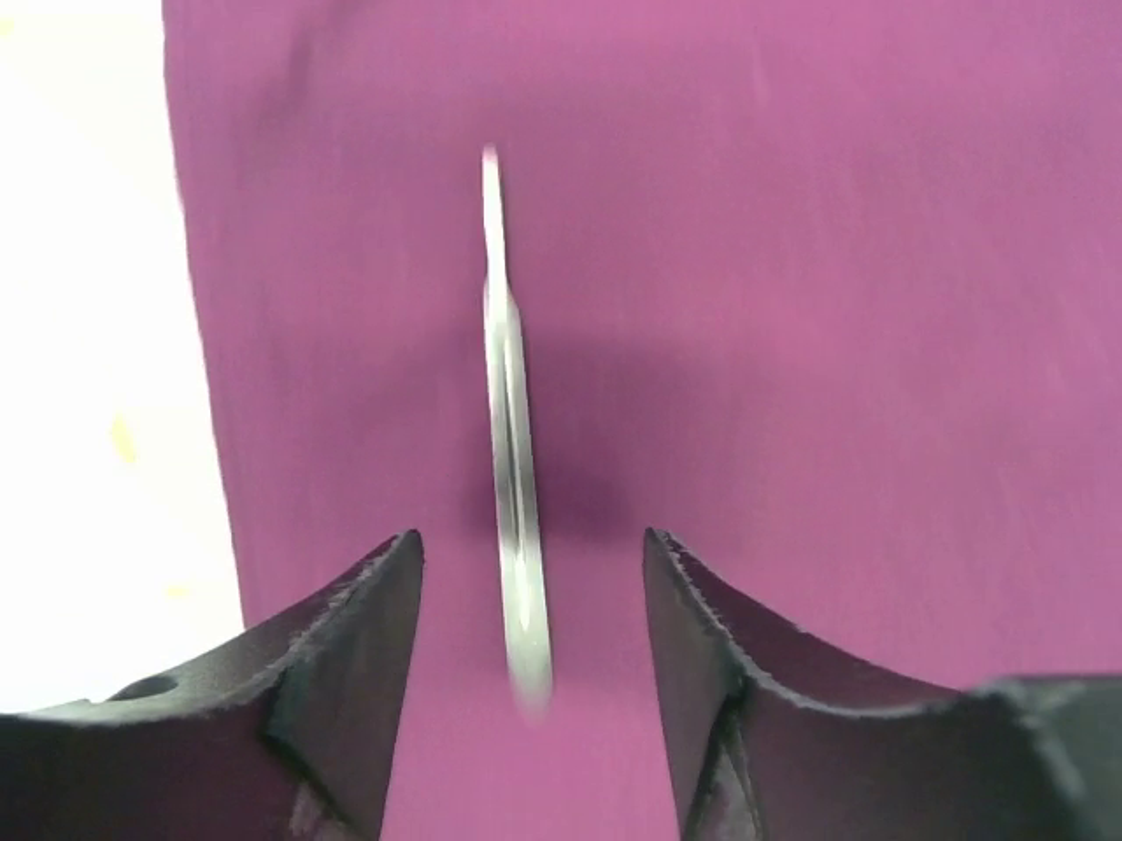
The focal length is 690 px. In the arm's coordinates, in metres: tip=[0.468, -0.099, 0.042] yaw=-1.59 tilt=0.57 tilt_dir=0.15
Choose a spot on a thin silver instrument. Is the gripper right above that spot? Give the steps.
Thin silver instrument: pixel (516, 494)
Spot straight below the gripper: (548, 498)
Offset right in the image ≈ -0.008 m
Offset up in the image ≈ 0.001 m
Image right, in the arm's axes = (cos(yaw), sin(yaw)) = (cos(-1.59), sin(-1.59)) = (-0.019, -1.000)
Image up, in the arm's axes = (-sin(yaw), cos(yaw)) = (1.000, -0.019)
Move = offset right × image right + offset up × image up = -0.008 × (-0.019, -1.000) + 0.001 × (1.000, -0.019) = (0.001, 0.008) m
New position = tip + move = (0.468, -0.099) + (0.001, 0.008) = (0.469, -0.091) m
Length of the move = √(0.001² + 0.008²) = 0.008 m
Lined up (within 0.02 m)? 0.008 < 0.02, so yes
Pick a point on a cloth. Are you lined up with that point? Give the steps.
Cloth: pixel (816, 228)
Spot straight below the gripper: (548, 498)
Offset right in the image ≈ 0.058 m
Offset up in the image ≈ 0.065 m
Image right, in the arm's axes = (cos(yaw), sin(yaw)) = (cos(-1.59), sin(-1.59)) = (-0.019, -1.000)
Image up, in the arm's axes = (-sin(yaw), cos(yaw)) = (1.000, -0.019)
Move = offset right × image right + offset up × image up = 0.058 × (-0.019, -1.000) + 0.065 × (1.000, -0.019) = (0.064, -0.059) m
New position = tip + move = (0.468, -0.099) + (0.064, -0.059) = (0.532, -0.158) m
Length of the move = √(0.064² + (-0.059)²) = 0.087 m
Lined up (within 0.02 m)? 0.087 ≥ 0.02, so no
